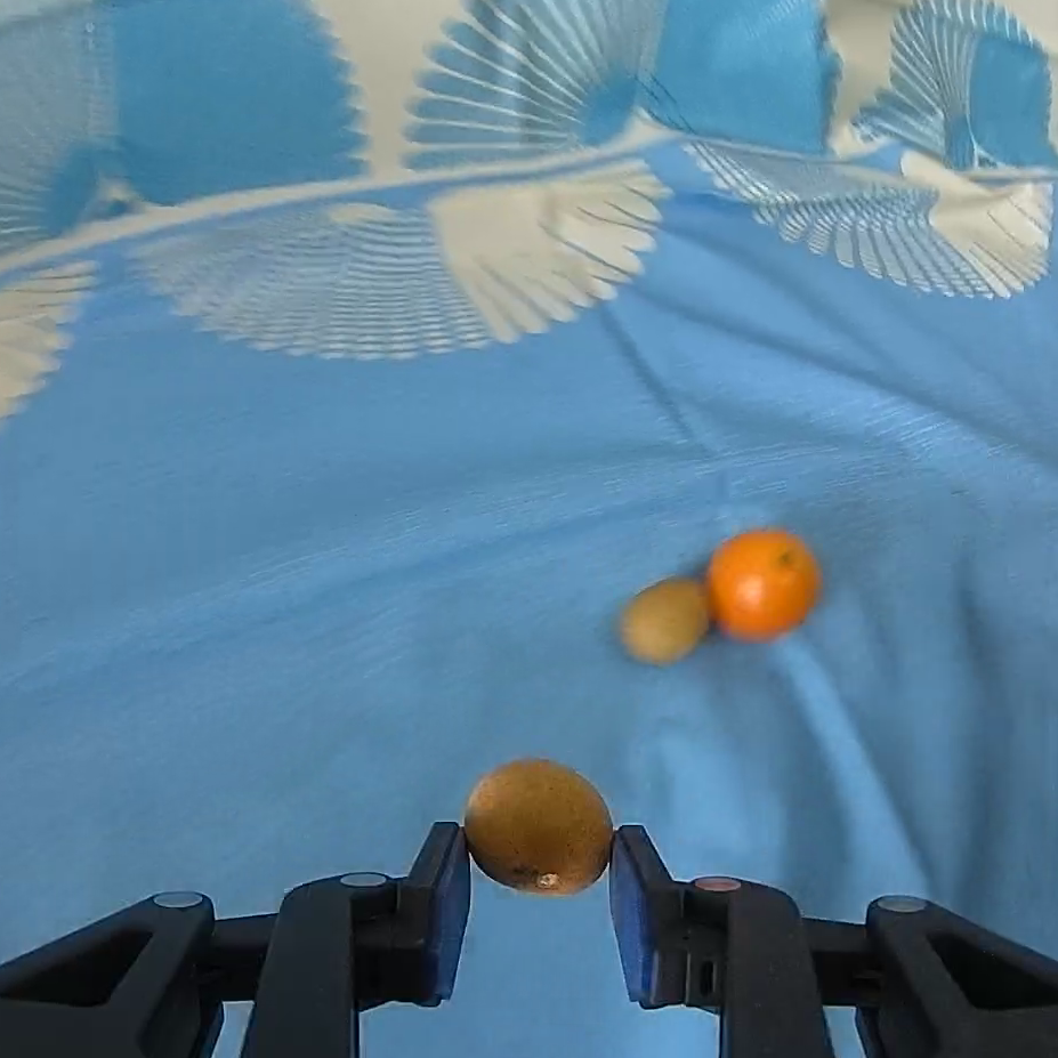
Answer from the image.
**Does the brown kiwi at (539, 826) measure more than 0.9 cm in width?
(1) No
(2) Yes**
(2)

**quick one: does the patterned light fabric at (209, 326) move right or left to get to the brown kiwi at (539, 826)?
(1) left
(2) right**
(2)

**Suppose the brown kiwi at (539, 826) doesn't move. Would the patterned light fabric at (209, 326) have to travel farther from the camera or closer to the camera to reach it?
(1) farther
(2) closer**
(2)

**vertically in the picture, does the brown kiwi at (539, 826) go down or up to reach the patterned light fabric at (209, 326)?
(1) up
(2) down**
(1)

